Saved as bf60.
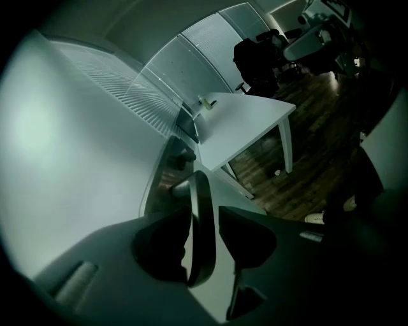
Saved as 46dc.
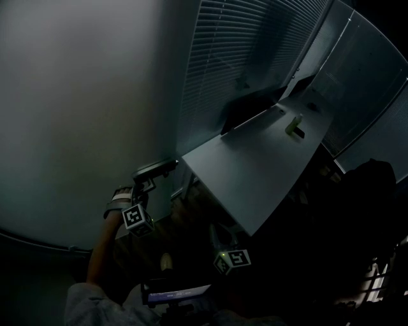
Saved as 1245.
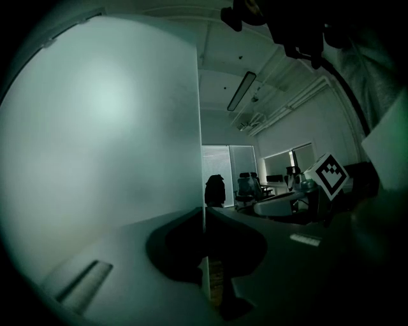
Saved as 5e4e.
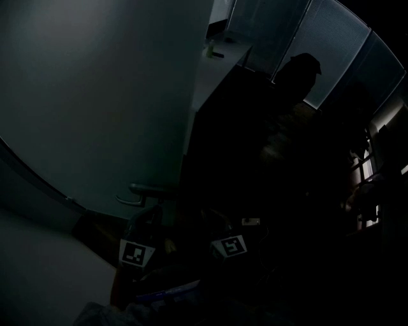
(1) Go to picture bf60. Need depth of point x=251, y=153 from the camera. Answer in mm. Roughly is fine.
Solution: 1267 millimetres
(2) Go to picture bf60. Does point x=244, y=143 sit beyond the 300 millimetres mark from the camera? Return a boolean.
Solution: True
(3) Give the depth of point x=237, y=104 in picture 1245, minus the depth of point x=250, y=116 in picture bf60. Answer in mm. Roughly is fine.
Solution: 1737 millimetres
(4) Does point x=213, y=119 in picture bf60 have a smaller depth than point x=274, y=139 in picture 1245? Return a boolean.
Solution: True
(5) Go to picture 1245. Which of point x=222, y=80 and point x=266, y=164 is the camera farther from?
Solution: Point x=266, y=164
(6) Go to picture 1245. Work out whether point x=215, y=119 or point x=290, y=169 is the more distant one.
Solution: Point x=215, y=119
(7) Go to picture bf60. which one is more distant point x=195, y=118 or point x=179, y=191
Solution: Point x=195, y=118
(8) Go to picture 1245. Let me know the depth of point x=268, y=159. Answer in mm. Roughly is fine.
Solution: 3530 millimetres
